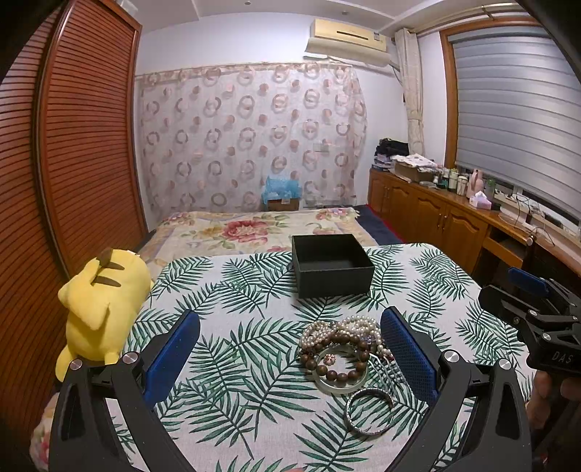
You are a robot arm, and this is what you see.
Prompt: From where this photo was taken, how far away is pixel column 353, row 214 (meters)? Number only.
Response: 1.54

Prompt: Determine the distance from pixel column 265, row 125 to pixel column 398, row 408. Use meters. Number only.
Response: 2.21

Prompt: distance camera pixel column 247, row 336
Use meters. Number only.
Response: 0.29

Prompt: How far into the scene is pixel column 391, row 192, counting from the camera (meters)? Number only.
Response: 1.93

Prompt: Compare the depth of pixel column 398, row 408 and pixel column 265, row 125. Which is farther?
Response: pixel column 265, row 125

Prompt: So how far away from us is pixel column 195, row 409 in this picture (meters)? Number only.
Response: 0.19

